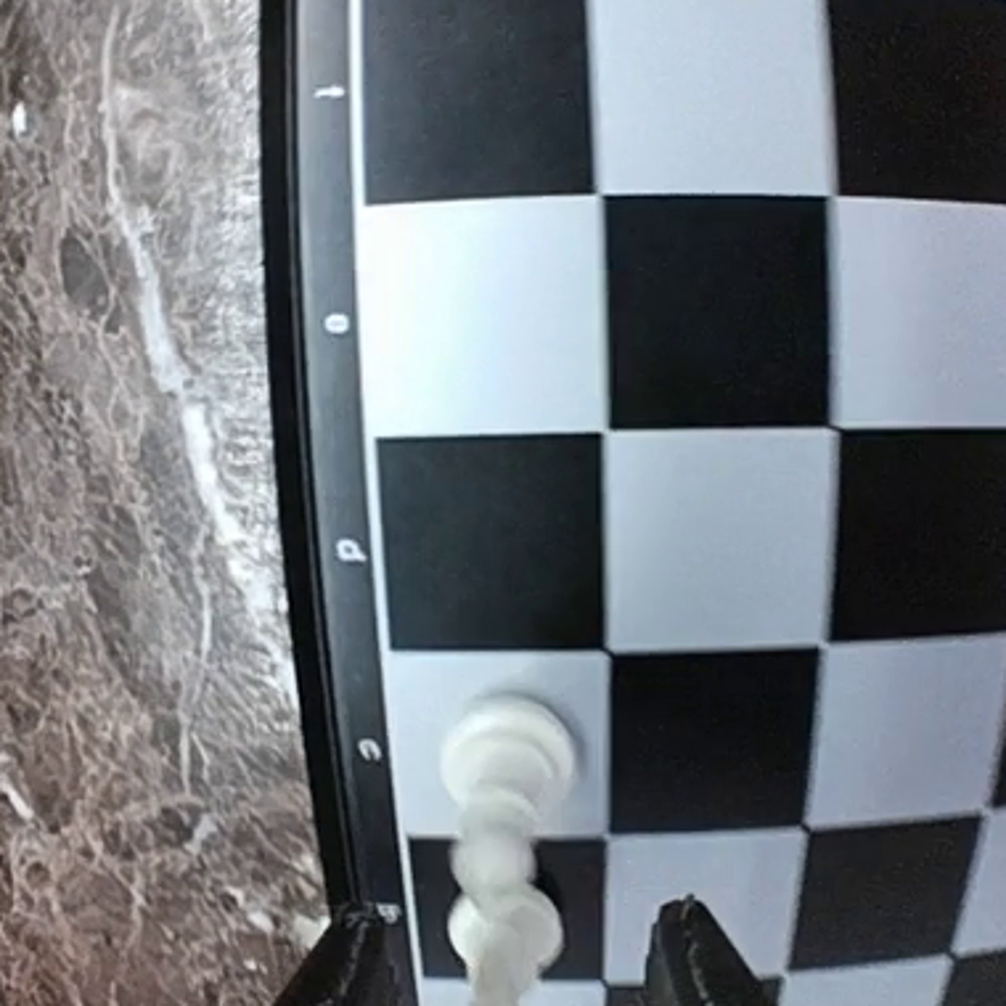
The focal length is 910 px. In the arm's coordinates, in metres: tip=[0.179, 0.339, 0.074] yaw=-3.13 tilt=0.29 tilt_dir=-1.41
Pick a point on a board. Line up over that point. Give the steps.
Board: pixel (729, 536)
Going straight down, the gripper lands at: (533, 791)
Offset right in the picture ≈ 0.027 m
Offset up in the picture ≈ 0.039 m
Picture right, in the arm's axes = (cos(yaw), sin(yaw)) = (cos(-3.13), sin(-3.13)) = (-1.000, -0.012)
Picture up, in the arm's axes = (-sin(yaw), cos(yaw)) = (0.012, -1.000)
Move = offset right · picture right + offset up · picture up = 0.027 · (-1.000, -0.012) + 0.039 · (0.012, -1.000) = (-0.027, -0.039) m
New position = tip + move = (0.179, 0.339) + (-0.027, -0.039) = (0.152, 0.300) m
Length of the move = √((-0.027)² + (-0.039)²) = 0.047 m
Lined up already (within 0.02 m)? 0.047 ≥ 0.02, so no
